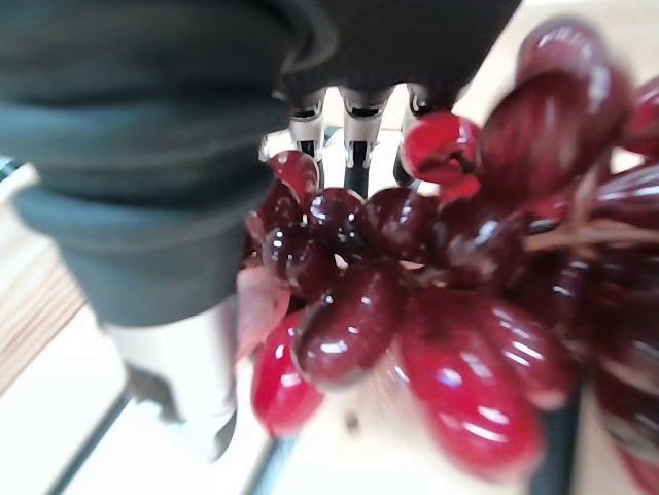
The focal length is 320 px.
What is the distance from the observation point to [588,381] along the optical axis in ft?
0.301

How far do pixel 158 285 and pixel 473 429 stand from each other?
7.3 centimetres

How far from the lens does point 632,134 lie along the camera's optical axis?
0.277ft

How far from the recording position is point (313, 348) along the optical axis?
0.087 m

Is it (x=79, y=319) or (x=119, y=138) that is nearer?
(x=119, y=138)

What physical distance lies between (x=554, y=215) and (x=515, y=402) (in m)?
0.052

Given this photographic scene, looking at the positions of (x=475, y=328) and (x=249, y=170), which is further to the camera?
(x=475, y=328)

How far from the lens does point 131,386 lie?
0.230 feet

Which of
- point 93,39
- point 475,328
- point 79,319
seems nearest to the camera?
point 93,39

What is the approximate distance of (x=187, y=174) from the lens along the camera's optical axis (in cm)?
5.0

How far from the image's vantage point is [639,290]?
0.074 meters

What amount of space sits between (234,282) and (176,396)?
2.9 centimetres

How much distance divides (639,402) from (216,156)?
10.3 cm

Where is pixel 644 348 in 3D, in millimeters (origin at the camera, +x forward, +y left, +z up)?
(70, -72, -18)

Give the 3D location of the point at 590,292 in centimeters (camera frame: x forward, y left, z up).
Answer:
(8.4, -7.2, -0.8)

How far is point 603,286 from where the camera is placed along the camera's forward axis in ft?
0.268

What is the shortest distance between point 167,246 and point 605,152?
10.8 centimetres

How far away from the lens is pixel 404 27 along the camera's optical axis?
0.063 metres

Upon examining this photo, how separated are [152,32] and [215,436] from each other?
0.083 metres

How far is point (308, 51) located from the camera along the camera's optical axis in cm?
6.0

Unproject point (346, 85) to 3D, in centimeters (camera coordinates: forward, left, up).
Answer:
(8.2, -0.8, 4.5)

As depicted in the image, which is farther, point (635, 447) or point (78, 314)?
point (78, 314)

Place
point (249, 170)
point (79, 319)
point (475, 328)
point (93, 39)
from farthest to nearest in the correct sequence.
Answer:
point (79, 319) > point (475, 328) > point (249, 170) > point (93, 39)
